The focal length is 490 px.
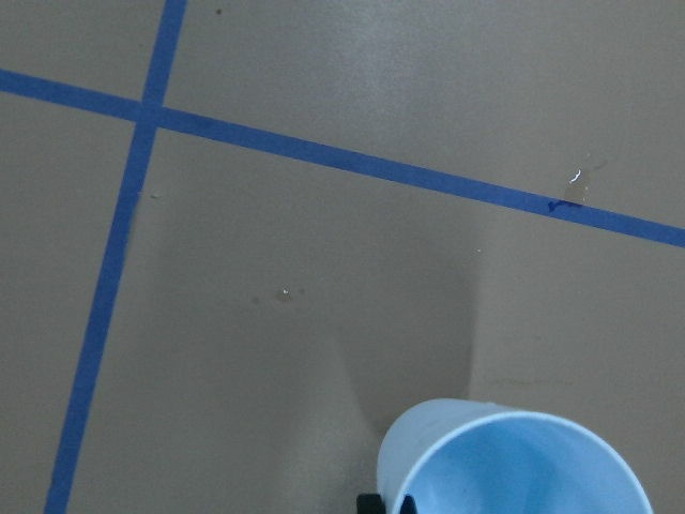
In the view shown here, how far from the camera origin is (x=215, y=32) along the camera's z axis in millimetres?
243

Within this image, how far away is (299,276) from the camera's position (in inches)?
9.73

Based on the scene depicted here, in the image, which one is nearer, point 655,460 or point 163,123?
point 163,123

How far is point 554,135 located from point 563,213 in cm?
4.2

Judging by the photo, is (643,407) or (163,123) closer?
(163,123)

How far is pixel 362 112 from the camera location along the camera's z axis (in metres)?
0.252

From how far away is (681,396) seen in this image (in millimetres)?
273

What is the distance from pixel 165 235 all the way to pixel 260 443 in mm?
113

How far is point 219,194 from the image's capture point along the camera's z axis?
24.2 cm

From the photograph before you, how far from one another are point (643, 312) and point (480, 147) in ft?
0.422

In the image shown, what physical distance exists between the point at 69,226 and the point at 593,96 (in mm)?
278

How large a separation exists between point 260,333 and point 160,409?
6.0 cm

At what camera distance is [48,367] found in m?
0.232

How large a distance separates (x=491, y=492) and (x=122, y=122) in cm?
24.7

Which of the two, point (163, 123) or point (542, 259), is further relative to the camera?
point (542, 259)

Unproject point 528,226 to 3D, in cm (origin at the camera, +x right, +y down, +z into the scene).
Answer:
(9.9, -1.5, 26.3)

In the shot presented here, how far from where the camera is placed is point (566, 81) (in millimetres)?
266

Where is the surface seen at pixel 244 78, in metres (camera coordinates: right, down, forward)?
(-0.049, -0.087, 0.244)

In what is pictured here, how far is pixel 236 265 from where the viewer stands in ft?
0.798

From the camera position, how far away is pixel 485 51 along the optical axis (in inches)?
10.25

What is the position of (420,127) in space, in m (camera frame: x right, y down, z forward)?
(0.040, -0.066, 0.255)
